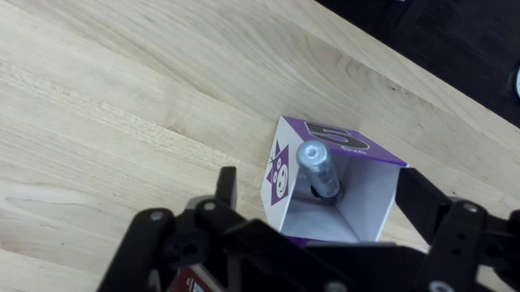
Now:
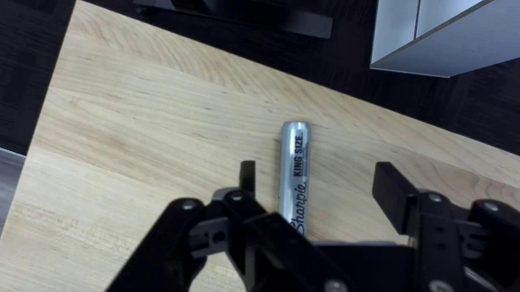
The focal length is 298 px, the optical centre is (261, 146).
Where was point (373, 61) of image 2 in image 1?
out of view
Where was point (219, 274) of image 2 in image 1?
[105, 110]
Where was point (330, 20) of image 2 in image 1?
out of view
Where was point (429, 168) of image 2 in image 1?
[302, 40]
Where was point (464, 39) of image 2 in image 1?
out of view
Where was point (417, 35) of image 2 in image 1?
out of view
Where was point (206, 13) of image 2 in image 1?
out of view
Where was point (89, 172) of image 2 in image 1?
out of view
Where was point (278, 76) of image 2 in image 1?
out of view
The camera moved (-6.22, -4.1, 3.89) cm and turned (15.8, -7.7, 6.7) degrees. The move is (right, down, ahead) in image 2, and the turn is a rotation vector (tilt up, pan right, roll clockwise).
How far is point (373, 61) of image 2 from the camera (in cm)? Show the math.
Match in image 1: out of view, so can't triangulate
Depth by eye ≈ 104.0 cm
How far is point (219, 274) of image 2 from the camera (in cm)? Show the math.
Match in image 1: (105, 110)
Lens distortion: small
Without the rotation = (105, 110) rotated by (-15.8, 7.7, -6.7) degrees = (153, 208)
Disparity in x = 153 - 219 = -66 px
Pixels from centre = 153 - 261 = -108 px
Depth = (focal length · move right - pixels from centre · move ahead) / disparity = (298 · (-6.22) - (-108) · 3.89) / (-66) = (-1853.56 - (-420.12)) / (-66) = -1433.44 / (-66) = 21.7 cm
